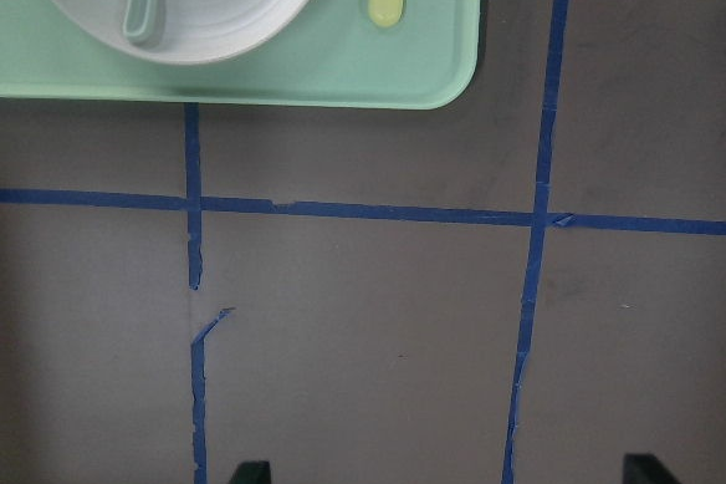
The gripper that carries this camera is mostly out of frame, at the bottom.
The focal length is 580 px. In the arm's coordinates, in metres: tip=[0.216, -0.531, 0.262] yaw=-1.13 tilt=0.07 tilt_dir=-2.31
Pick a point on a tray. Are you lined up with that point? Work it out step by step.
Tray: at (332, 59)
Where the gripper would land: (409, 282)
Error right in the picture ≈ -0.048 m
Error up in the picture ≈ 0.154 m
Picture right, in the arm's axes = (cos(yaw), sin(yaw)) = (cos(-1.13), sin(-1.13)) = (0.427, -0.904)
Picture up, in the arm's axes = (-sin(yaw), cos(yaw)) = (0.904, 0.427)
Move = error right × picture right + error up × picture up = -0.048 × (0.427, -0.904) + 0.154 × (0.904, 0.427) = (0.119, 0.109) m
New position = tip + move = (0.216, -0.531) + (0.119, 0.109) = (0.335, -0.422) m
Distance to move = √(0.119² + 0.109²) = 0.161 m
Lined up (within 0.02 m)? 0.161 ≥ 0.02, so no
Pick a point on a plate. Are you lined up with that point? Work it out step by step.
Plate: at (219, 11)
Where the gripper would land: (409, 282)
Error right in the picture ≈ -0.117 m
Error up in the picture ≈ 0.183 m
Picture right, in the arm's axes = (cos(yaw), sin(yaw)) = (cos(-1.13), sin(-1.13)) = (0.427, -0.904)
Picture up, in the arm's axes = (-sin(yaw), cos(yaw)) = (0.904, 0.427)
Move = error right × picture right + error up × picture up = -0.117 × (0.427, -0.904) + 0.183 × (0.904, 0.427) = (0.115, 0.184) m
New position = tip + move = (0.216, -0.531) + (0.115, 0.184) = (0.331, -0.347) m
Distance to move = √(0.115² + 0.184²) = 0.217 m
Lined up (within 0.02 m)? 0.217 ≥ 0.02, so no
